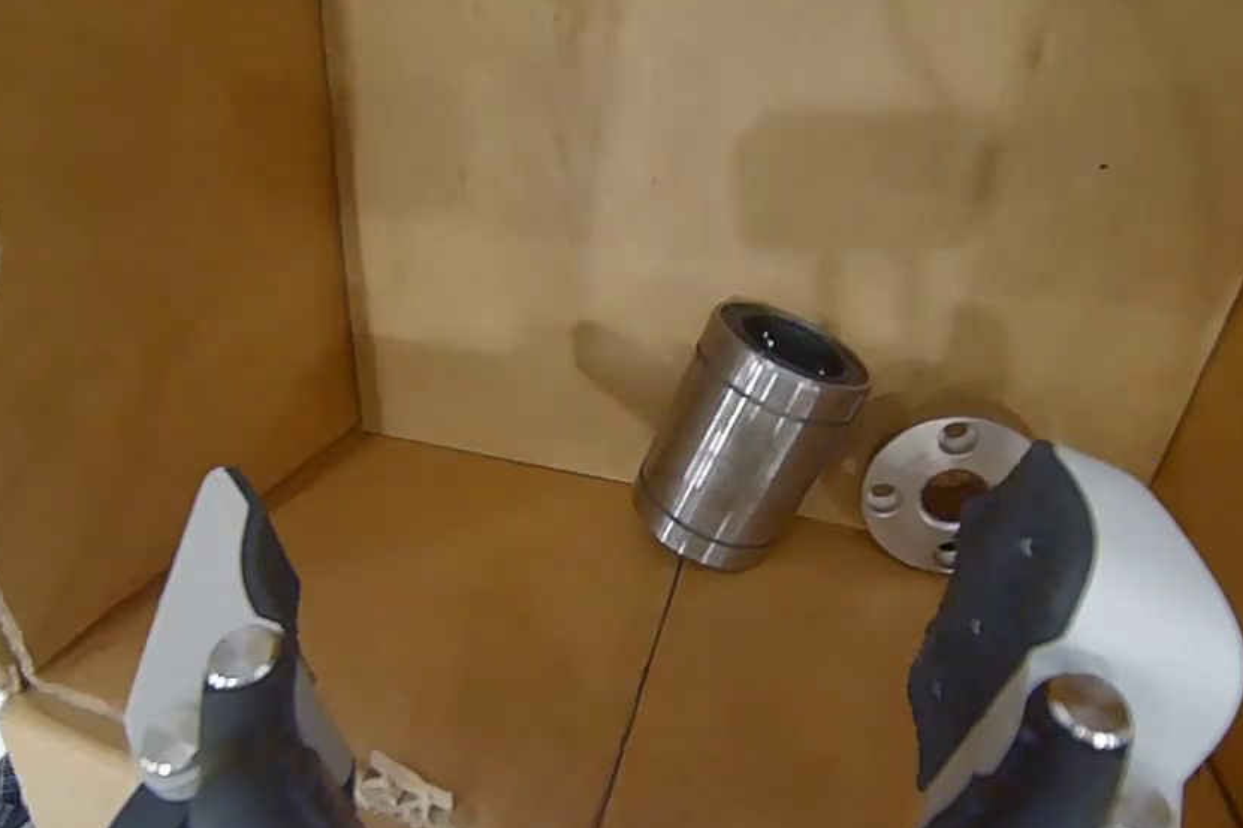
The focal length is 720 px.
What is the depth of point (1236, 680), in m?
0.071
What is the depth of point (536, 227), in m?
0.241
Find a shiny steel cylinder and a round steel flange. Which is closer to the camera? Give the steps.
Shiny steel cylinder: pixel (753, 437), depth ~ 20.6 cm
Round steel flange: pixel (938, 486), depth ~ 23.0 cm
Compare the depths: 20.6 < 23.0
Closer to the camera: shiny steel cylinder
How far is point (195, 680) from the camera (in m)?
0.087
